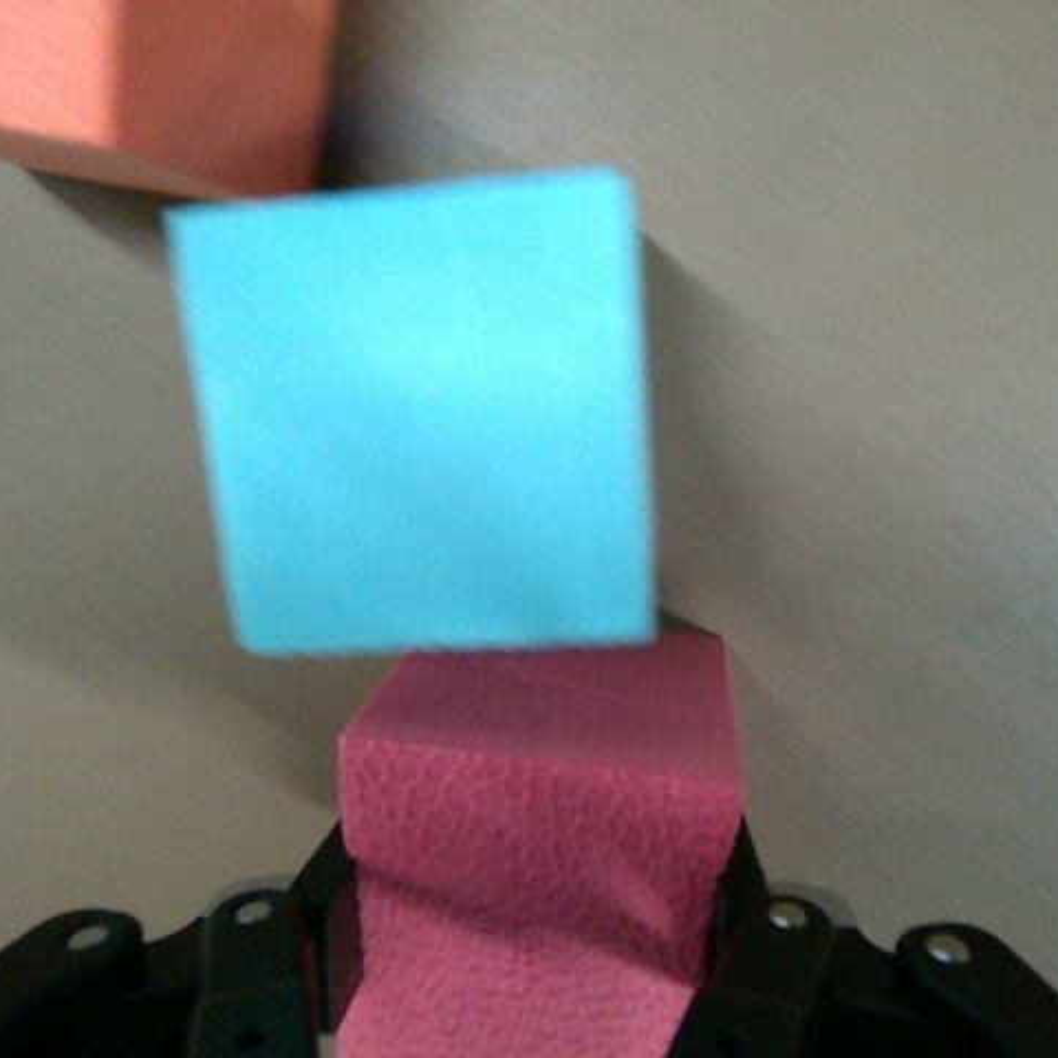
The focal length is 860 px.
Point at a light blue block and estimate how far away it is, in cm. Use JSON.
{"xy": [419, 358], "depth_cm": 11.0}
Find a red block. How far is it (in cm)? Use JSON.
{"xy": [545, 803], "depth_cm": 12.1}
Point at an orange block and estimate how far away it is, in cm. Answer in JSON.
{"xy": [179, 98], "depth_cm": 11.5}
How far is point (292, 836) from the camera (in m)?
0.196
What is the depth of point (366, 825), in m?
0.124
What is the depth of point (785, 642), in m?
0.176
